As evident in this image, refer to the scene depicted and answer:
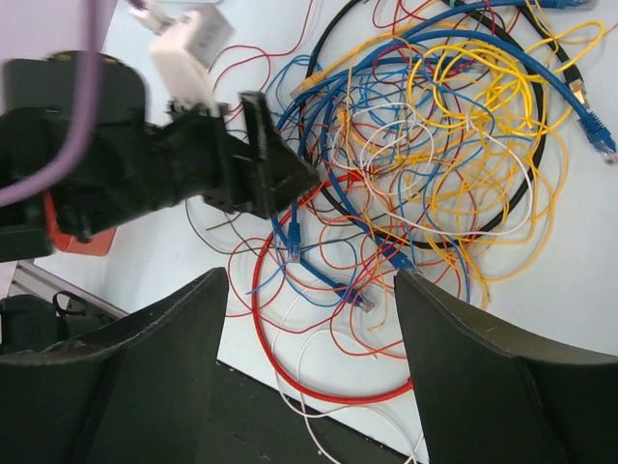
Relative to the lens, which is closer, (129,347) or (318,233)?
(129,347)

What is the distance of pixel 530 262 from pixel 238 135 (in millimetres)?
354

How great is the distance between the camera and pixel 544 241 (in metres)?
0.295

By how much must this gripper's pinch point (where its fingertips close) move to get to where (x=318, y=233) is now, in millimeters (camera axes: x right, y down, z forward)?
(6, -18, 245)

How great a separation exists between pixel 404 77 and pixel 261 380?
34.5cm

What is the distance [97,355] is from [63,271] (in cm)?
67.0

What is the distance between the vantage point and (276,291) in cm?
40.8

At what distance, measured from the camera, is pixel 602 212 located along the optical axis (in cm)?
28.1

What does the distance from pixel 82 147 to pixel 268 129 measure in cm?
13.1

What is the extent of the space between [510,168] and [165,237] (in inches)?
16.50

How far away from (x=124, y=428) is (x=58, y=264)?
2.252 feet

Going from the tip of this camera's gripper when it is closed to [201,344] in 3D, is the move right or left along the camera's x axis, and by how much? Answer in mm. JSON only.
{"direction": "left", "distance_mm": 33}

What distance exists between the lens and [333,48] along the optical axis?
0.433 metres

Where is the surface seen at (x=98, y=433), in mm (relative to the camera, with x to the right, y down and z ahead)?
(-37, 34, 64)

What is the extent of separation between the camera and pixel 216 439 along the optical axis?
0.404 meters

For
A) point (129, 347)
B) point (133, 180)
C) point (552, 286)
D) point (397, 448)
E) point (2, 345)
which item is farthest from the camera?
point (2, 345)

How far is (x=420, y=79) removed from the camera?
1.185 feet

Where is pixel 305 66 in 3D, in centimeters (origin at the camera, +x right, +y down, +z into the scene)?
(-0.9, -20.0, 44.7)

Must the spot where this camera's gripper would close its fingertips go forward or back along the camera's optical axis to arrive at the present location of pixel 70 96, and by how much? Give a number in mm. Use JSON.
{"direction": "forward", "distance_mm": 40}

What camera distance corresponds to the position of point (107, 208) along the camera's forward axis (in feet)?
0.805

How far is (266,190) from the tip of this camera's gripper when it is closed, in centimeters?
16.5

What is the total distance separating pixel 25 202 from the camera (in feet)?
0.712

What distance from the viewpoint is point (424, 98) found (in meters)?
0.368

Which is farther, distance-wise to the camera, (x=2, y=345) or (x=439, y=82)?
(x=2, y=345)

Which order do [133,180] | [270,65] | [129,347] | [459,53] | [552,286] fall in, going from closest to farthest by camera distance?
1. [129,347]
2. [133,180]
3. [552,286]
4. [459,53]
5. [270,65]

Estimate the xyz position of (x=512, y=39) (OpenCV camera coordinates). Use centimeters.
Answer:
(17.7, -17.4, 33.2)
